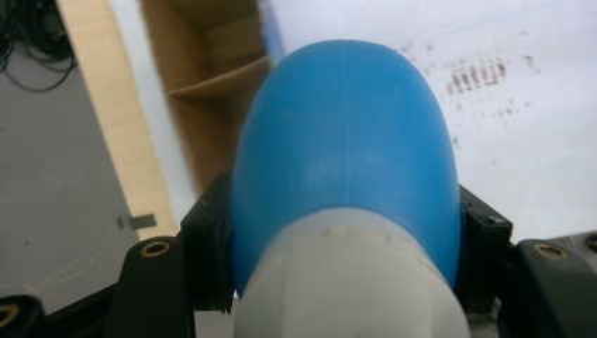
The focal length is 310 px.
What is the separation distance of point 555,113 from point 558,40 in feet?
0.293

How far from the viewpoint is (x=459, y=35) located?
1.260ft

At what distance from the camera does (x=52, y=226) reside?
4.131 ft

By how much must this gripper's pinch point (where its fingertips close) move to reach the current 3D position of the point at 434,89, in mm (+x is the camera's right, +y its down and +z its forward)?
(167, -112, 283)

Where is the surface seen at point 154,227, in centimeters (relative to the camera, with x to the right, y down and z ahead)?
(-23.3, 9.3, 49.0)

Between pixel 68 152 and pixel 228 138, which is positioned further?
pixel 68 152

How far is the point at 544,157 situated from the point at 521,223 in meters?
0.093

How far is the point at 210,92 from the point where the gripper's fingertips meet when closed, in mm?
239

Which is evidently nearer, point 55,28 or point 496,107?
point 496,107

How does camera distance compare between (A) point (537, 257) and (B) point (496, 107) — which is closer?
(A) point (537, 257)

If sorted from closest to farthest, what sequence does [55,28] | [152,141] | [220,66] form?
[220,66] < [152,141] < [55,28]

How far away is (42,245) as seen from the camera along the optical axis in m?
1.279

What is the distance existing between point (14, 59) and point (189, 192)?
52.53 inches

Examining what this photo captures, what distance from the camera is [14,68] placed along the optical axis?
1232 millimetres

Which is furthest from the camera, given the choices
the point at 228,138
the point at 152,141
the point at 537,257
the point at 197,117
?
the point at 152,141

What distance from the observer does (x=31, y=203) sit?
125.6 cm

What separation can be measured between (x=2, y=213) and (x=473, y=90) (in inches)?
68.72

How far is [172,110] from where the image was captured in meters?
0.269

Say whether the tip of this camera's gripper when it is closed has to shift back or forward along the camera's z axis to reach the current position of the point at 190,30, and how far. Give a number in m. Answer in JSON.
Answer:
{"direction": "forward", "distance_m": 0.246}

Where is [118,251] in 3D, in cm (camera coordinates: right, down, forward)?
(-73.8, 33.7, 124.6)

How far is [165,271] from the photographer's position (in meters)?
0.061

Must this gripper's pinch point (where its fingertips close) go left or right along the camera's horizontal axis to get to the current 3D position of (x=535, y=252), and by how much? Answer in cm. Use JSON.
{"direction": "right", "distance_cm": 4.2}

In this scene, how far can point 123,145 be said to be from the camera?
46.8 cm

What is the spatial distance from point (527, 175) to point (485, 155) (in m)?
0.062

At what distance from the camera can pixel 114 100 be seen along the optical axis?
17.75 inches

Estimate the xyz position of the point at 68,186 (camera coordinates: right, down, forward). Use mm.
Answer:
(-930, 70, 1222)

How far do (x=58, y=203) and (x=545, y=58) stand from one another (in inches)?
62.08
